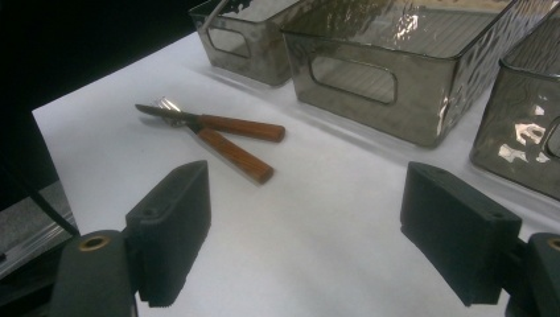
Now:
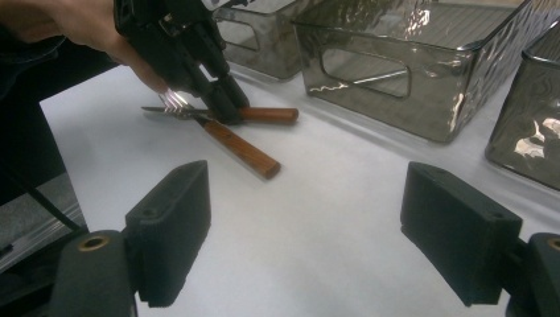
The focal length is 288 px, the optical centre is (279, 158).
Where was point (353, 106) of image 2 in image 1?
[343, 111]
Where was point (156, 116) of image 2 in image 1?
[149, 123]
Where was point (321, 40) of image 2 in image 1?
[310, 48]
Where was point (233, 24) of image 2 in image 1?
[224, 32]
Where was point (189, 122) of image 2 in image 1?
[182, 129]
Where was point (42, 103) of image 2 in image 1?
[35, 112]
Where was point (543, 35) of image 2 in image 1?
[520, 42]
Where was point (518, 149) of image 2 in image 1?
[501, 153]
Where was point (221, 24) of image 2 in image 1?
[212, 32]
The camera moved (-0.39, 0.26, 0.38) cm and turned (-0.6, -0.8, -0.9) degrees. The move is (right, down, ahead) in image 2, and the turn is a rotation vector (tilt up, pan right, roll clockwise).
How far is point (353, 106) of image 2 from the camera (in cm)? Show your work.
Match in image 1: (343, 111)
Lens distortion: small
Without the rotation = (343, 111) rotated by (0.6, 0.8, 0.9) degrees = (348, 109)
Shift in x = 348 − 353 = -5 px, too small to triangulate
Depth ≈ 26.1 cm
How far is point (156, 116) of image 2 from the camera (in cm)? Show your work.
Match in image 1: (149, 123)
Lens distortion: small
Without the rotation = (149, 123) rotated by (0.6, 0.8, 0.9) degrees = (154, 118)
Shift in x = 154 − 156 = -2 px, too small to triangulate
Depth ≈ 33.8 cm
